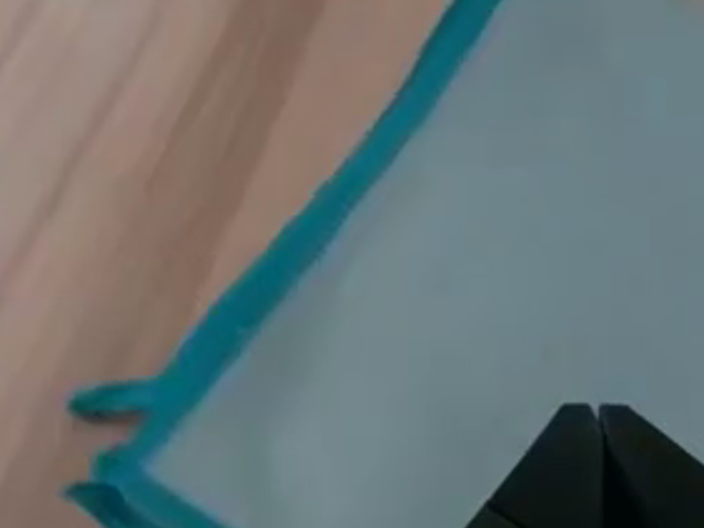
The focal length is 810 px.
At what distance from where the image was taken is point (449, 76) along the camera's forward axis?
230mm

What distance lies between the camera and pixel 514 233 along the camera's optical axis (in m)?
0.196

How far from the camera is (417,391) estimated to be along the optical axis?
7.06 inches

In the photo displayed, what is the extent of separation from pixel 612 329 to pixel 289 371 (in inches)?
2.91

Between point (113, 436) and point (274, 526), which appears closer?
point (274, 526)

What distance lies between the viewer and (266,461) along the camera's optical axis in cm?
17.9

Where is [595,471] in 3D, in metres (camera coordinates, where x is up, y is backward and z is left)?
(-0.021, -0.079, -0.025)

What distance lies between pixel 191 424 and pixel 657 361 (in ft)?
0.340

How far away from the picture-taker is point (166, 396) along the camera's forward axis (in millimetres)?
194

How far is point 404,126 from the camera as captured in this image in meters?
0.222

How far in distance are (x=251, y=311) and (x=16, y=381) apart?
5.5cm

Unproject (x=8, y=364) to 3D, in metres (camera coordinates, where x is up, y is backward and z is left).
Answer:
(-0.024, -0.209, 0.078)

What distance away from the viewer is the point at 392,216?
20.7 centimetres

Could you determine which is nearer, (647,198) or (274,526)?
(274,526)

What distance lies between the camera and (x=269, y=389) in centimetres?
18.9

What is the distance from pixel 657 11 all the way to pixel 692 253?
85 mm

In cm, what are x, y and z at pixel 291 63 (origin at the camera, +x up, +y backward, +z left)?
(5.7, -24.6, 1.6)

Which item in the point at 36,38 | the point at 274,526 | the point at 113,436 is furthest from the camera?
the point at 36,38

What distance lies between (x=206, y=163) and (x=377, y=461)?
0.326 feet

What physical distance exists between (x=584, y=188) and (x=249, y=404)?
95 millimetres

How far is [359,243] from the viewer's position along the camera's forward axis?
0.672 feet

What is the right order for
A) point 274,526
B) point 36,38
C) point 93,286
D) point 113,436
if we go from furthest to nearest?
point 36,38
point 93,286
point 113,436
point 274,526

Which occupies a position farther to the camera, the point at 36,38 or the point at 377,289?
the point at 36,38
